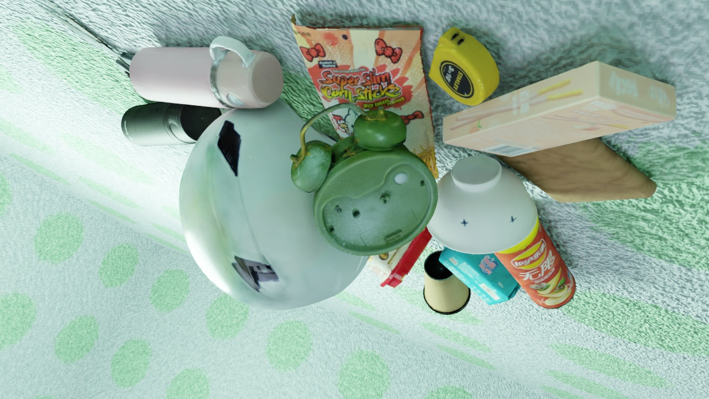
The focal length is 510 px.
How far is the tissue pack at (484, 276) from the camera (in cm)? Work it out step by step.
Edges: (444, 248), (505, 301)
Physical size across the line of sight ~ 12.8 cm
Size in the image = sqrt((505 - 444)**2 + (301 - 248)**2) = 81 px
Depth = focal length * physical size / size in the image = 510 * 12.8 / 81 = 80.6 cm
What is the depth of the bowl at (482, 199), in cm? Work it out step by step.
Edges: (430, 219), (537, 219)
Physical size across the line of sight ~ 11.3 cm
Size in the image = 537 - 430 = 107 px
Depth = focal length * physical size / size in the image = 510 * 11.3 / 107 = 53.9 cm
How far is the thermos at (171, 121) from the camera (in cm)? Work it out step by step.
Edges: (122, 116), (220, 116)
Physical size across the line of sight ~ 14.4 cm
Size in the image = 220 - 122 = 98 px
Depth = focal length * physical size / size in the image = 510 * 14.4 / 98 = 74.9 cm
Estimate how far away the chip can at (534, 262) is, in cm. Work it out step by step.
Edges: (521, 242), (569, 301)
Physical size across the line of sight ~ 10.1 cm
Size in the image = sqrt((569 - 521)**2 + (301 - 242)**2) = 76 px
Depth = focal length * physical size / size in the image = 510 * 10.1 / 76 = 67.8 cm
